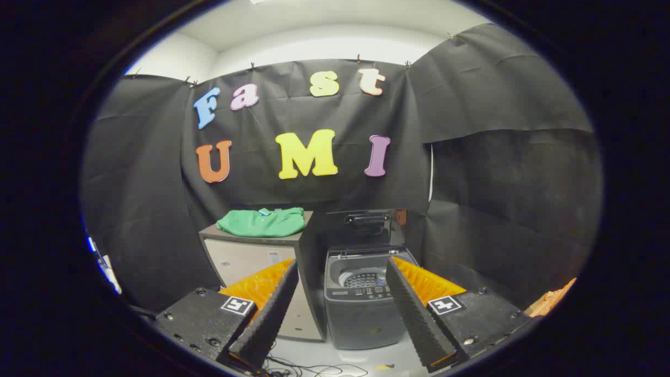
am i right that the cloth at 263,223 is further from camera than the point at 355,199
nope
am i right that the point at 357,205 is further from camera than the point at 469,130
yep
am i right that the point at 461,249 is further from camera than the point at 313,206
nope
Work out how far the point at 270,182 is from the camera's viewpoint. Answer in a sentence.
The depth is 105.3 centimeters.
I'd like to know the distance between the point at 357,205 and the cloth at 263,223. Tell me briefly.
~72.6 centimeters
